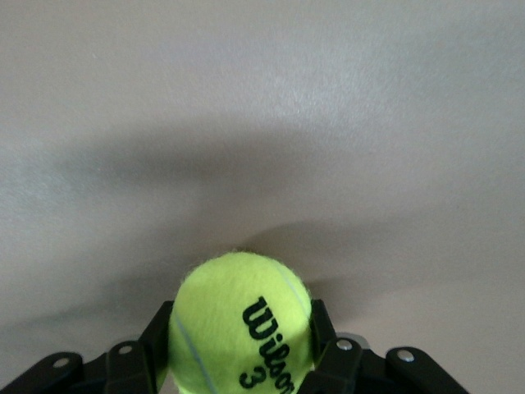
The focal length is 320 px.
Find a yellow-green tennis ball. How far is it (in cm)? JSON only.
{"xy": [241, 336], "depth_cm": 12.3}
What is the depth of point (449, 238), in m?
0.173
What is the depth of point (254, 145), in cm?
16.1
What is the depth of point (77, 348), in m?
0.182
